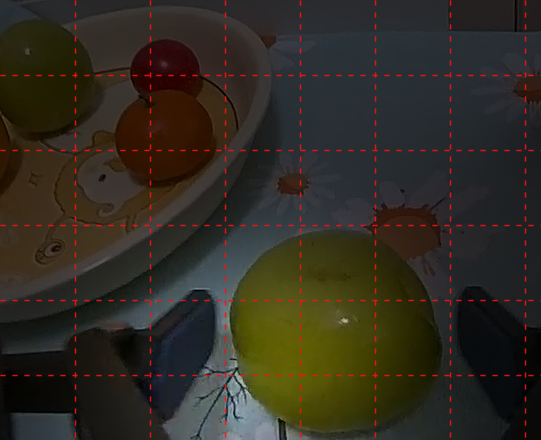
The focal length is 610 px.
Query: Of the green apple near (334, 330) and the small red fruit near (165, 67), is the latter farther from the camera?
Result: Yes.
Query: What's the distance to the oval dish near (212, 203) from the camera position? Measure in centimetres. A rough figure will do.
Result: Approximately 20 centimetres.
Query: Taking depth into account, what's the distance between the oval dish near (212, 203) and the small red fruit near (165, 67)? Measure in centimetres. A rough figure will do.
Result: Approximately 10 centimetres.
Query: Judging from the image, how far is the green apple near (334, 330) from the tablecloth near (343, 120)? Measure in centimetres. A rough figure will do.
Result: Approximately 15 centimetres.
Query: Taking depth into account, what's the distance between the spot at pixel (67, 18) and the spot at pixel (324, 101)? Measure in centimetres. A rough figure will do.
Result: Approximately 18 centimetres.
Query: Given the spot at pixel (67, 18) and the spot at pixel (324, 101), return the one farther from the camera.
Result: The spot at pixel (67, 18).
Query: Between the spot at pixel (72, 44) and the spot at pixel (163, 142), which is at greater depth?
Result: The spot at pixel (72, 44).
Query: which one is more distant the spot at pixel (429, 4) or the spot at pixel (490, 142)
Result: The spot at pixel (429, 4).
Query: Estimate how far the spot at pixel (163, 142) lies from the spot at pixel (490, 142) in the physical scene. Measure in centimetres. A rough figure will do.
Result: Approximately 13 centimetres.
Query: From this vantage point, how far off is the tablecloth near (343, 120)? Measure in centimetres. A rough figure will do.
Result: Approximately 26 centimetres.
